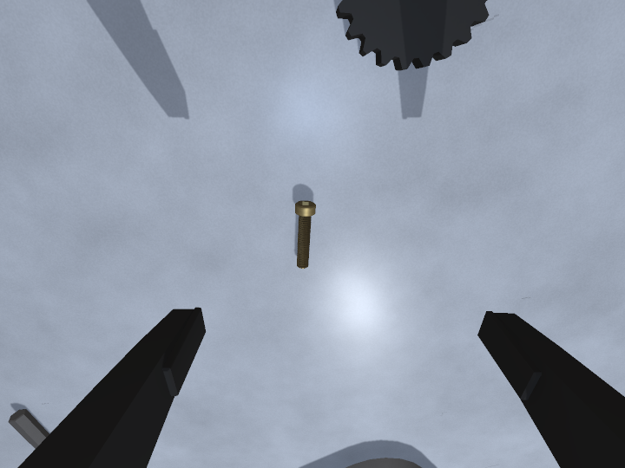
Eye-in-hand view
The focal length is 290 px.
By how much does the camera's distance to point (542, 269) exceed its distance to point (124, 113)?
It's 3.6 cm deeper.
By how much does the camera's distance to point (601, 315) exceed its distance to point (560, 183)?
It's 3.5 cm deeper.
By how much does the camera's distance to point (78, 348) exceed its distance to point (351, 178)?
It's 4.3 cm deeper.
